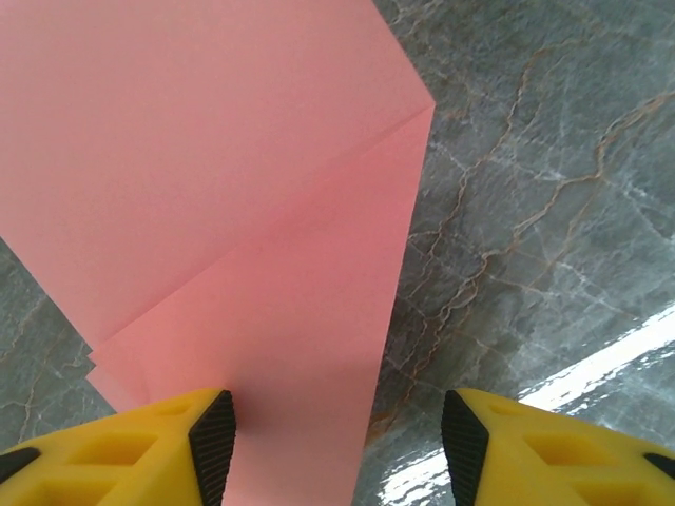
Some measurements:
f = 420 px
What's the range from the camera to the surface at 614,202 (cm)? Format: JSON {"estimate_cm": 10.1}
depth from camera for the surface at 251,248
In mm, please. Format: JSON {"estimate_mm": 117}
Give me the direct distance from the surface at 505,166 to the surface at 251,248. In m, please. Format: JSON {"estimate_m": 0.071}
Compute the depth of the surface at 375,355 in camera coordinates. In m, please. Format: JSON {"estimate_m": 0.113}
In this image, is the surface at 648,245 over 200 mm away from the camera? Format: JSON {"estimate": false}
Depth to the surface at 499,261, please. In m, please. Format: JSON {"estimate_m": 0.107}
